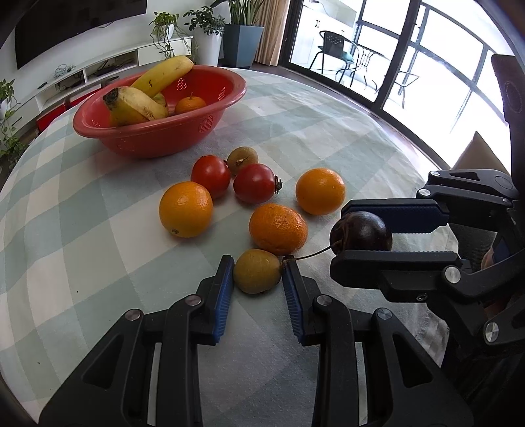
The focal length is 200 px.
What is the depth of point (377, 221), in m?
0.075
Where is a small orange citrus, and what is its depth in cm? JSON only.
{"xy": [189, 105], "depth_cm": 19.8}
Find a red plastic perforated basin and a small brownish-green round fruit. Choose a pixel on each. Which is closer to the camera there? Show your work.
Red plastic perforated basin: pixel (157, 138), depth ≈ 14.1 cm
Small brownish-green round fruit: pixel (258, 270), depth ≈ 10.5 cm
Compare the depths: 10.5 < 14.1
Closer to the camera: small brownish-green round fruit
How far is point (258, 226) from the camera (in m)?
0.118
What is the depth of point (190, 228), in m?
0.119
